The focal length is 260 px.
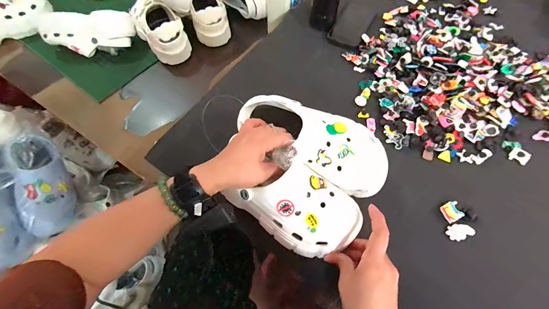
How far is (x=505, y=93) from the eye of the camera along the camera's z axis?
1.695 ft

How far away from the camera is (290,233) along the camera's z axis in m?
0.370

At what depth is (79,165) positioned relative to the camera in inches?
29.84

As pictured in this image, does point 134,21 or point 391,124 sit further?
point 134,21

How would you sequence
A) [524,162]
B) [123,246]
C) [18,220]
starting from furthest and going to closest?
[18,220]
[524,162]
[123,246]

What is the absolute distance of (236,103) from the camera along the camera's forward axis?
495 mm

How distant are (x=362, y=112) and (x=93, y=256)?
1.611 feet

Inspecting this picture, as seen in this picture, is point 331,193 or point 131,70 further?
point 131,70

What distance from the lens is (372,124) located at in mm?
512

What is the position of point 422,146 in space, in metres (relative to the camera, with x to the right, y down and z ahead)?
(0.272, -0.014, 0.486)

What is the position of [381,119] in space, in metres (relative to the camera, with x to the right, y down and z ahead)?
(0.209, -0.068, 0.515)

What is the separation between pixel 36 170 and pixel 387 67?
2.657ft

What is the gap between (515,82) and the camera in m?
0.527

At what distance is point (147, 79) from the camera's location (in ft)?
2.287

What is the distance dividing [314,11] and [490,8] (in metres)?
0.447

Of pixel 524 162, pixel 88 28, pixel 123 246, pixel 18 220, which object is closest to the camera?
pixel 123 246

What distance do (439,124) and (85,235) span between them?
583 mm

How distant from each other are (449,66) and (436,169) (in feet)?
0.789

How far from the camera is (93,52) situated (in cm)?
73.1

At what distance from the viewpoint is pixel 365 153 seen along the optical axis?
1.257 feet

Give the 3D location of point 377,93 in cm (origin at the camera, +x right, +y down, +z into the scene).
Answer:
(21.2, -12.5, 54.7)

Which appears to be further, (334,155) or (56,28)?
(56,28)

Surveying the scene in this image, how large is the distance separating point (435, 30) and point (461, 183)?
0.361m
